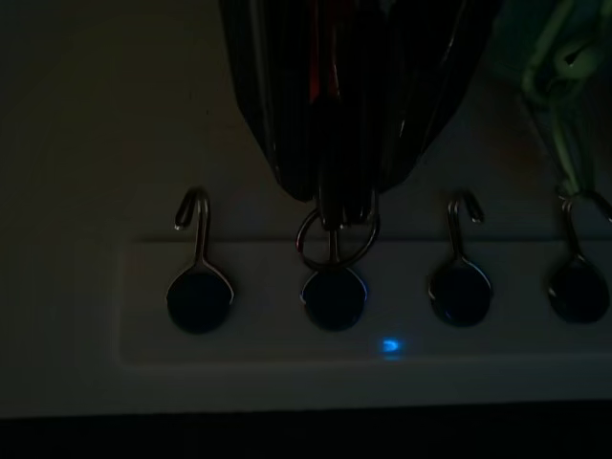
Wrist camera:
greater camera distance (point column 267, row 131, point column 340, row 252) = point column 340, row 252
greater camera distance (point column 345, row 333, point column 253, row 93) = point column 345, row 333
point column 251, row 297 depth value (millimetres) = 128
point column 537, row 246 camera distance (millimetres) = 135
viewer distance to point column 119, row 348 (millimetres) = 127
point column 340, row 252 to point column 119, row 348 straight line (millimetres) = 80
